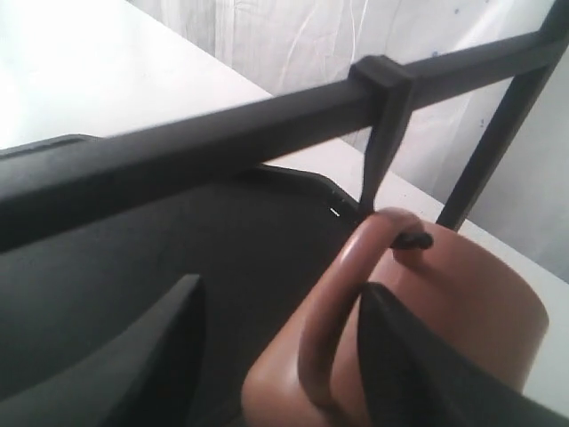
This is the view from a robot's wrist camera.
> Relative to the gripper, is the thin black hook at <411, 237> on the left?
nope
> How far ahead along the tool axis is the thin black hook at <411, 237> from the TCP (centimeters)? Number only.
0.9
